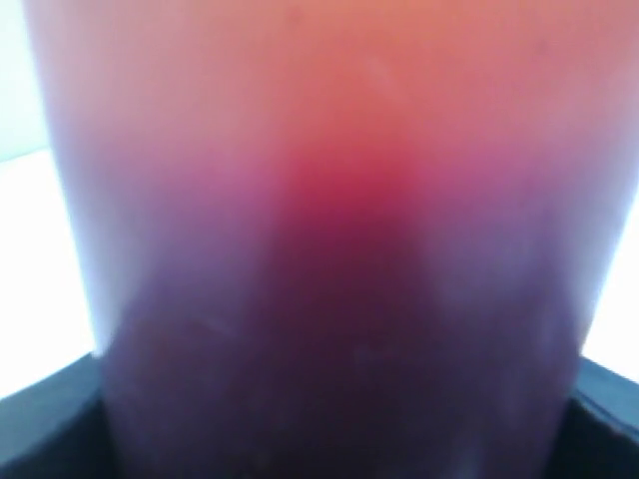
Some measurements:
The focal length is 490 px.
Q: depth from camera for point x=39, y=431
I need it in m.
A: Point x=39, y=431 sits about 0.062 m away.
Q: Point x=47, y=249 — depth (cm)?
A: 20.7 cm, roughly.
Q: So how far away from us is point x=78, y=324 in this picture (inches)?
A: Estimated at 6.6 in.
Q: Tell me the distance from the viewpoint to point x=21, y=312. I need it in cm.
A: The depth is 17.3 cm.
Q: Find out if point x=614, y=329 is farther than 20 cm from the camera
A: no
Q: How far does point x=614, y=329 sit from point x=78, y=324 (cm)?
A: Roughly 17.4 cm.
